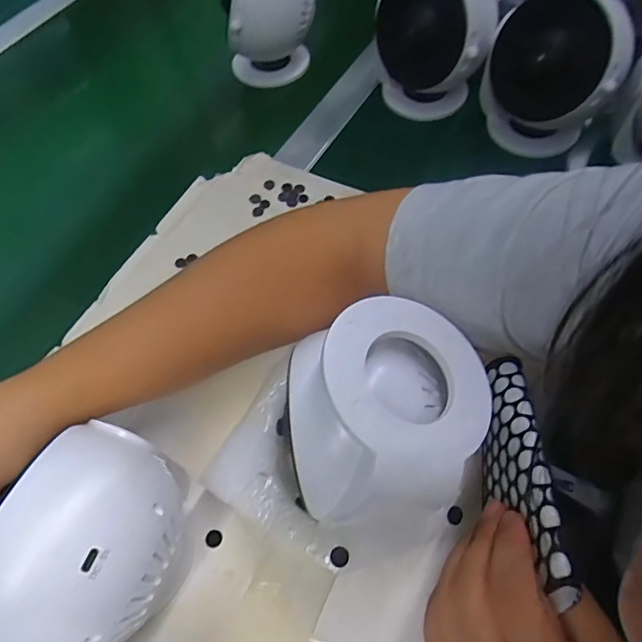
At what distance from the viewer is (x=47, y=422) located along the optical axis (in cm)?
25.6

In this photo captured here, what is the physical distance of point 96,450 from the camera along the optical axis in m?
0.249

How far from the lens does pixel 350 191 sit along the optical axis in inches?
18.06

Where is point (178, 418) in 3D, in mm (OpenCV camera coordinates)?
(-102, 69, 359)

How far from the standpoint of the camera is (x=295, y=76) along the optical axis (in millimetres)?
542

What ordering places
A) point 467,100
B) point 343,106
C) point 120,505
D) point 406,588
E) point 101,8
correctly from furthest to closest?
point 101,8, point 343,106, point 467,100, point 406,588, point 120,505

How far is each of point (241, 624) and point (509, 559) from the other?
0.553 feet

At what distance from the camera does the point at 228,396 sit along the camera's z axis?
365mm

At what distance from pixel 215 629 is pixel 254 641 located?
24 millimetres

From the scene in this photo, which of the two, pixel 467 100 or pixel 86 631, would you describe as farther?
pixel 467 100

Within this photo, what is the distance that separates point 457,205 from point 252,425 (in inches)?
7.00

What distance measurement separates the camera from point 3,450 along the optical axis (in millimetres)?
245

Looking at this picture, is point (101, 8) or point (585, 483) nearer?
point (585, 483)

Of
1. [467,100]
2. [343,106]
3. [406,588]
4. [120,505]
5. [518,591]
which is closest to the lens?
[518,591]

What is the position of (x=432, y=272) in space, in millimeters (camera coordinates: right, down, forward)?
(57, -25, 255)

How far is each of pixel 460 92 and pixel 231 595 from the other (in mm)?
468

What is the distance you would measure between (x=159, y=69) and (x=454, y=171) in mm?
810

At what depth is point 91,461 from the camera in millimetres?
245

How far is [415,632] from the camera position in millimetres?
278

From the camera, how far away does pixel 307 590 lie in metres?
0.293

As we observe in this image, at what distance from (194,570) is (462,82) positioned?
45.8 centimetres

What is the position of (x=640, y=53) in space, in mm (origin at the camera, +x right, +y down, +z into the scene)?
(252, -210, 387)
